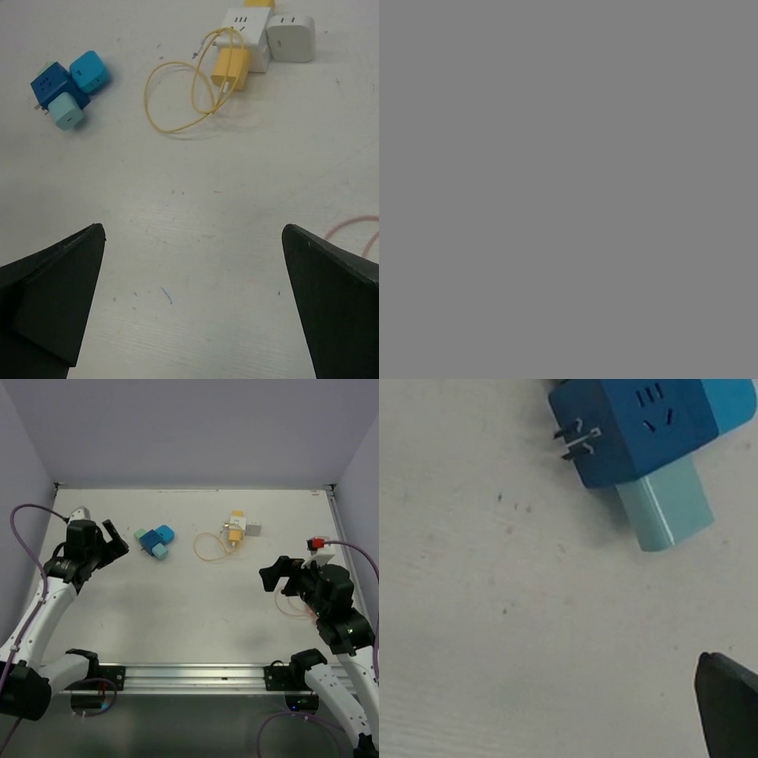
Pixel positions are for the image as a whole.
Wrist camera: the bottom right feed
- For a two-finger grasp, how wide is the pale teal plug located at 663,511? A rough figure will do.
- 0.04 m.
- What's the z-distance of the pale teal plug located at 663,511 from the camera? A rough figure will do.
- 0.32 m.
